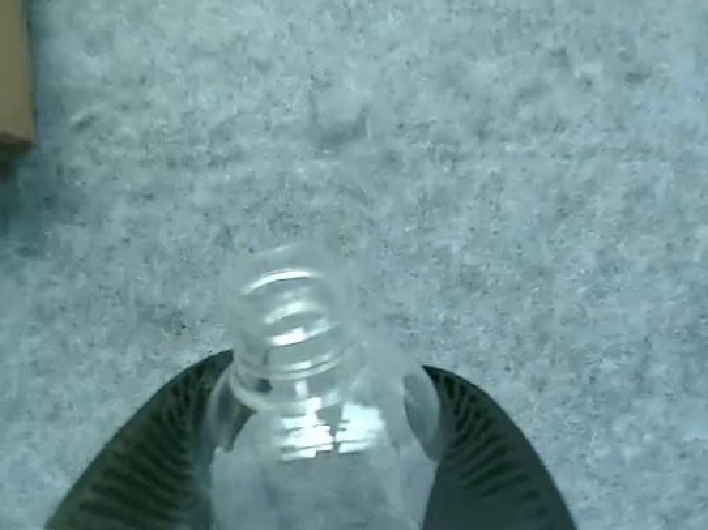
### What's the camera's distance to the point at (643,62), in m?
0.161 metres.

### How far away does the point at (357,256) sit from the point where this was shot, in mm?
157 millimetres.

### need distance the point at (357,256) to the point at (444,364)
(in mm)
39 millimetres.

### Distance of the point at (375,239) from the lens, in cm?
15.7 centimetres.

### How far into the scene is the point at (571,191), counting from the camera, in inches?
6.4 inches.

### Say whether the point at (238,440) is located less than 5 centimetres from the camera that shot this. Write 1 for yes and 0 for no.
0

